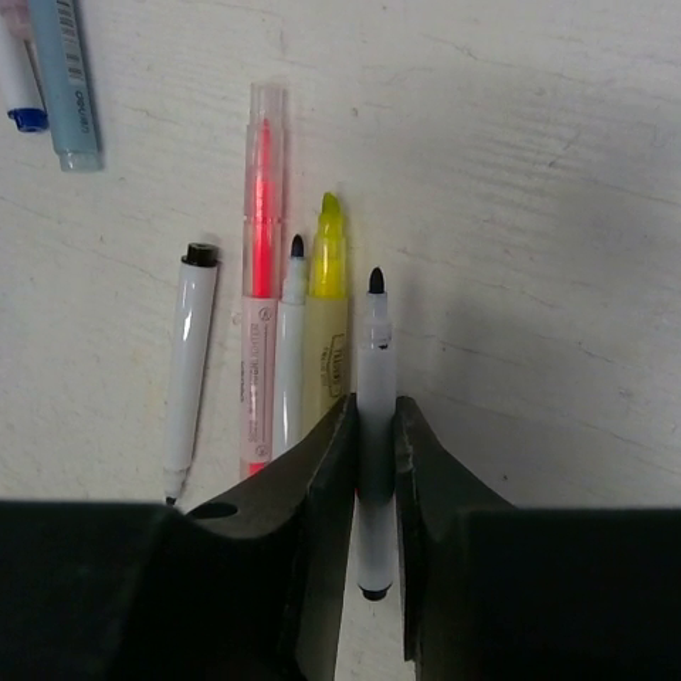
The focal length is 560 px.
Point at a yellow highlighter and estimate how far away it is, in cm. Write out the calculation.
Location: (325, 362)
Opposite edges: (305, 314), (346, 314)
Span in pixels = 346 - 305 = 41 px
Physical span ≈ 1.1 cm
Depth = focal length × physical span / span in pixels = 560 × 1.1 / 41 = 15.0 cm
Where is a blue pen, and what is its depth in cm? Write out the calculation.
Location: (51, 36)
Opposite edges: (44, 88), (86, 81)
Span in pixels = √((86 - 44)² + (88 - 81)²) = 43 px
Physical span ≈ 1.2 cm
Depth = focal length × physical span / span in pixels = 560 × 1.2 / 43 = 15.6 cm
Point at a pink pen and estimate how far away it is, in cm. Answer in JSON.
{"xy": [263, 220], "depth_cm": 14.8}
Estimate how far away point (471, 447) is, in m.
0.146
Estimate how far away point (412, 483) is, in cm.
9.0
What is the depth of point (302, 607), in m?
0.066
